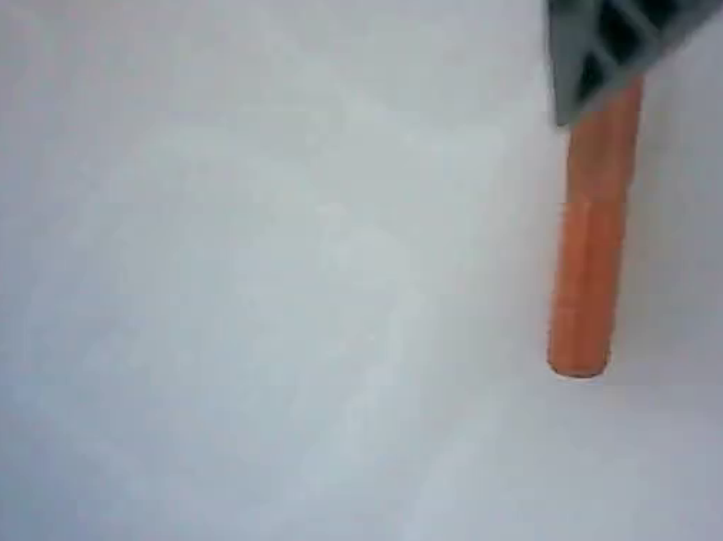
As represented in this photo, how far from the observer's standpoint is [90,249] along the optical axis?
0.18m

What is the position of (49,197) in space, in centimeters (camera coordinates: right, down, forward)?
(-9.0, -2.1, 18.2)

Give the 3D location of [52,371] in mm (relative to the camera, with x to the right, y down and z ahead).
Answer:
(-87, 29, 179)

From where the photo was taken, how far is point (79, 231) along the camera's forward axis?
0.603ft

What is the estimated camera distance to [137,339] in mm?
187

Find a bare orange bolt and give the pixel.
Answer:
[590,249]

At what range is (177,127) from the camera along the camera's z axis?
0.19 meters

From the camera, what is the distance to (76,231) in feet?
0.60

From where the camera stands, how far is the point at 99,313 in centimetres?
18.4

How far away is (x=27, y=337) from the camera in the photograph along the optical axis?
0.18 metres

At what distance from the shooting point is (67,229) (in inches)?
7.20

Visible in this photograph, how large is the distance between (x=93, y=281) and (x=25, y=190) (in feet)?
0.11
